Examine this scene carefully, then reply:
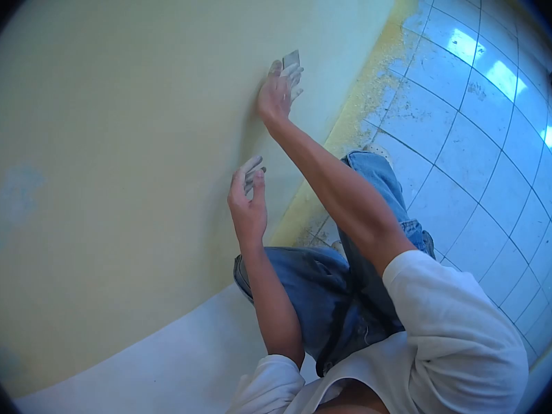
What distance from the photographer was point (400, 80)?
70.9 cm

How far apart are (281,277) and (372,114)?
798 millimetres

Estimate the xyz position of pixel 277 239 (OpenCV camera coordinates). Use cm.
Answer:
(0.7, 17.7, 113.3)

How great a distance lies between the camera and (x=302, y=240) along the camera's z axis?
106.4 cm

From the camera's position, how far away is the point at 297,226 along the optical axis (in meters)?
1.064

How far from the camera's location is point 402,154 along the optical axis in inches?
30.70

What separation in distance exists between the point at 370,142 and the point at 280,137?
649 mm

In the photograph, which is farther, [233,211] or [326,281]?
[326,281]

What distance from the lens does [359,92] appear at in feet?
2.667

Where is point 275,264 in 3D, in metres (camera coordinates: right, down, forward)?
(0.000, 0.128, 0.457)

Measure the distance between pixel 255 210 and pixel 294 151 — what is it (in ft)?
0.403

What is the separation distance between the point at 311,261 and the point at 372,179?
0.813 feet

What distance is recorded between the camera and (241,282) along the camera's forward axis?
0.444m

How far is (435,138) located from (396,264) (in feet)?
2.692

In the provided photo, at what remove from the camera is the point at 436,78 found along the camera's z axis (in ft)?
2.006

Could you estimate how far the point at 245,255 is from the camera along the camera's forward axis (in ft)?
1.256

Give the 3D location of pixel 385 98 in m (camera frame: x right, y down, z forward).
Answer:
(0.494, -0.487, 0.764)

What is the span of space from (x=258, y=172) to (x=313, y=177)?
10.8 cm

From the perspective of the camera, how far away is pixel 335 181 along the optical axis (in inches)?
11.89
